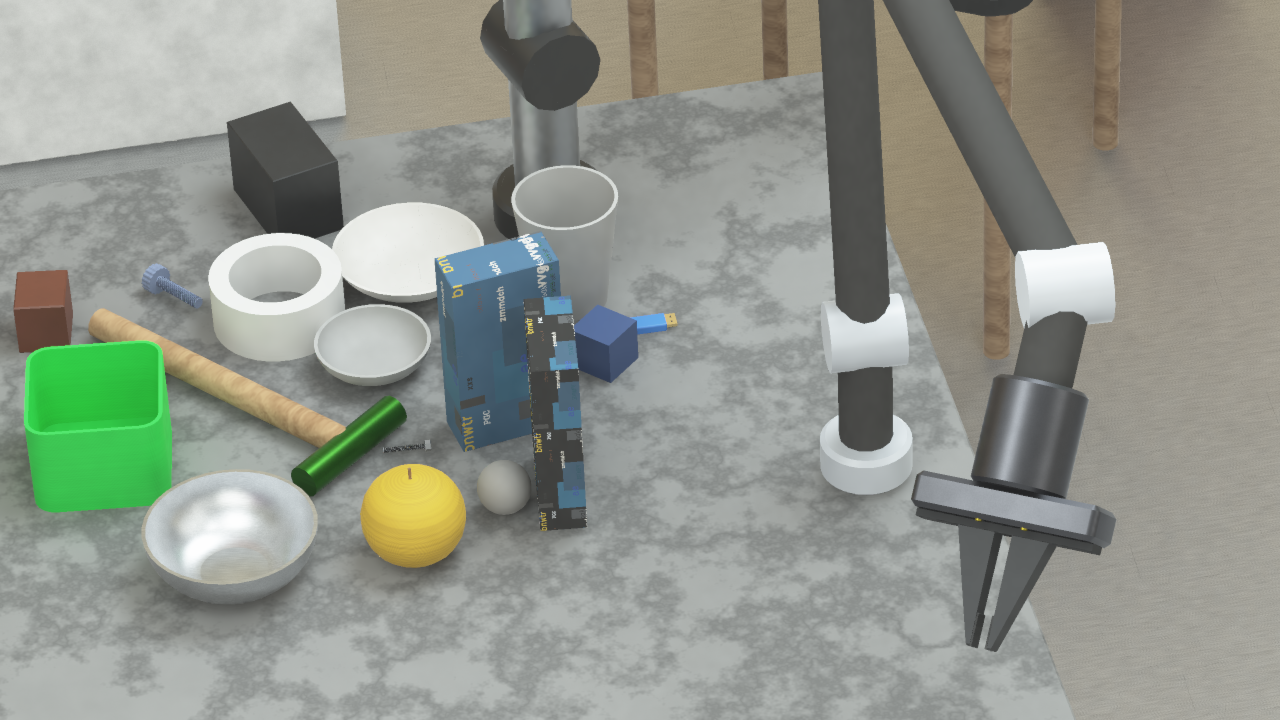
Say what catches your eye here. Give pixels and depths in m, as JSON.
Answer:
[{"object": "plug", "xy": [655, 322], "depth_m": 4.358}, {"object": "bolt", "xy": [162, 282], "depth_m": 4.411}]

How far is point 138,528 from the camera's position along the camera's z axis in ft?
13.754

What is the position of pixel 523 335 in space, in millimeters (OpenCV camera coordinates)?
(-91, -19, 4200)

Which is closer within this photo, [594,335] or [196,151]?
[594,335]

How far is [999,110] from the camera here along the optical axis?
3.784 m

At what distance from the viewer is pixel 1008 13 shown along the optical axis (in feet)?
17.236

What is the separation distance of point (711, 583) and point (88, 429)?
1.641 ft

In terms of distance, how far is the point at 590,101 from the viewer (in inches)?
232.55

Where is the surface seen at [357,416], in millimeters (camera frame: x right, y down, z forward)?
(-226, 45, 4290)

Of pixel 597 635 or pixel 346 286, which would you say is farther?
pixel 346 286

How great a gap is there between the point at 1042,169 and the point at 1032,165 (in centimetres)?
203.2

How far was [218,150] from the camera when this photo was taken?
19.230ft

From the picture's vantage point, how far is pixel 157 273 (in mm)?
4412

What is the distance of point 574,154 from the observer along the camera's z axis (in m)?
4.427

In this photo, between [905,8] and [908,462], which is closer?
[905,8]

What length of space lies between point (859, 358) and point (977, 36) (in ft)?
6.269

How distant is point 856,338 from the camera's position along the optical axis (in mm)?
4103

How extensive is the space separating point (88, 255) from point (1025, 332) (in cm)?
106.2
